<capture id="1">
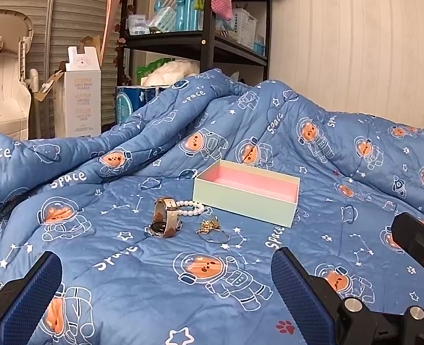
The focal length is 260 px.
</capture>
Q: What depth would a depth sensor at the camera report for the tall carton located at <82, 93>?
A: Around 691 millimetres.
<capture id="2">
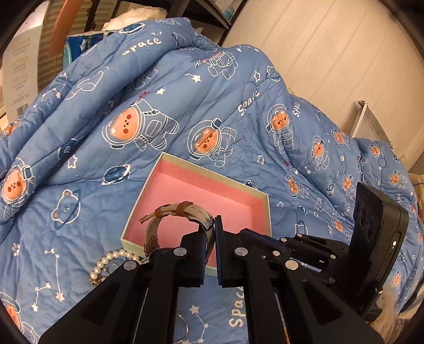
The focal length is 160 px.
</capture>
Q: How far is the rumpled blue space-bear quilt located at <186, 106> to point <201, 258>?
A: Roughly 211 millimetres in a straight line.
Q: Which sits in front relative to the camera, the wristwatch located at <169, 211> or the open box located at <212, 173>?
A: That would be the wristwatch.
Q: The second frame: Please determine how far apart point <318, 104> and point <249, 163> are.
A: About 1127 millimetres apart.
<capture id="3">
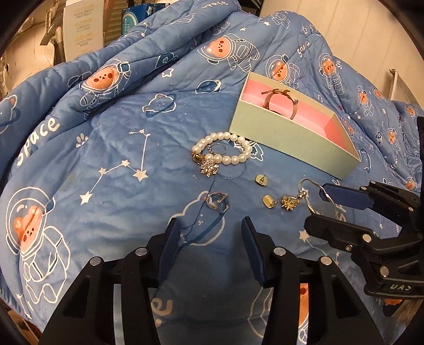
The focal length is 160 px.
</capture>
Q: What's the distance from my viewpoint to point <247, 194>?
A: Around 156 millimetres.
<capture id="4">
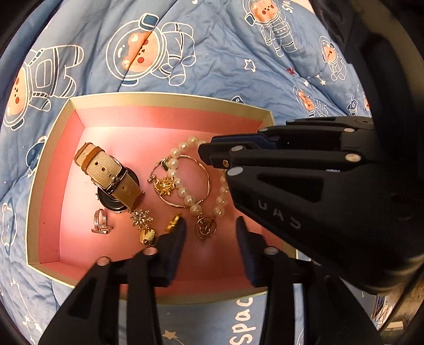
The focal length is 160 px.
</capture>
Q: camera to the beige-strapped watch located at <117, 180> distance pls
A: Roughly 82 millimetres from the viewpoint.
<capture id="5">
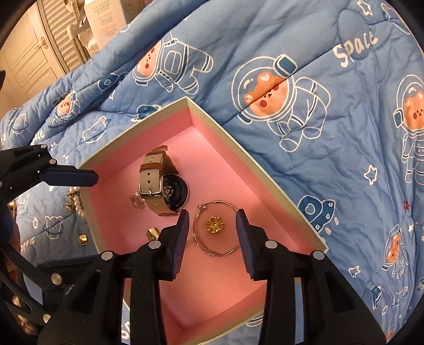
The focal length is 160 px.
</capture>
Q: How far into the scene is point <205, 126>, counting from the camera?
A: It's about 170 millimetres away.
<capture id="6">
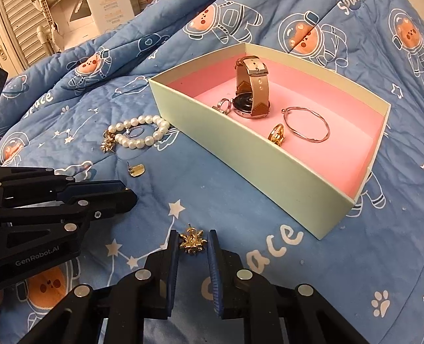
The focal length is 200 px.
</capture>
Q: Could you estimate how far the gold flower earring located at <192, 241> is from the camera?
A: It's roughly 118 millimetres from the lens.
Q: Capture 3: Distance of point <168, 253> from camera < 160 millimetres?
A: yes
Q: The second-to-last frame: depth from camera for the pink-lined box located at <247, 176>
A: About 153 millimetres.
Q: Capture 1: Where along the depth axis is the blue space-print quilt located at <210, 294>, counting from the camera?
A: The depth is 278 millimetres.
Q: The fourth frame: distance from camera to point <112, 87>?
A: It's about 127 millimetres away.
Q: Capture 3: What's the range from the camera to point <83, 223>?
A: Approximately 95 millimetres.
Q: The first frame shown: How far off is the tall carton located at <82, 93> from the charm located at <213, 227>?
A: Around 568 millimetres.
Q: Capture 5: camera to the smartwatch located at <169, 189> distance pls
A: Close to 159 millimetres.
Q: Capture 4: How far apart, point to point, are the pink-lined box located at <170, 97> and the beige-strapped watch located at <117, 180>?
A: Around 82 millimetres, point to point.
